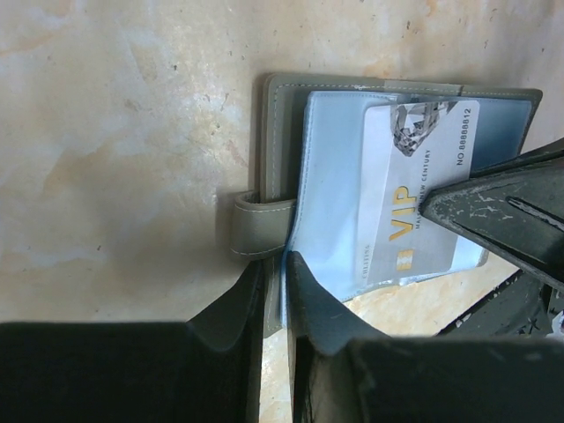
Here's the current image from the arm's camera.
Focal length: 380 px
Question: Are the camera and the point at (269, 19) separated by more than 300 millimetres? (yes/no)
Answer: No.

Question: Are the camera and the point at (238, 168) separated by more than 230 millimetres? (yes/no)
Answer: No.

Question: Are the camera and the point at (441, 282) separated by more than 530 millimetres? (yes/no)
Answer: No.

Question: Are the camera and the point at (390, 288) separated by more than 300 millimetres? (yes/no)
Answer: No.

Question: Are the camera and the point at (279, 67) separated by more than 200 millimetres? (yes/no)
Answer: No.

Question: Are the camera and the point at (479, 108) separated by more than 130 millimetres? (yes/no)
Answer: Yes.

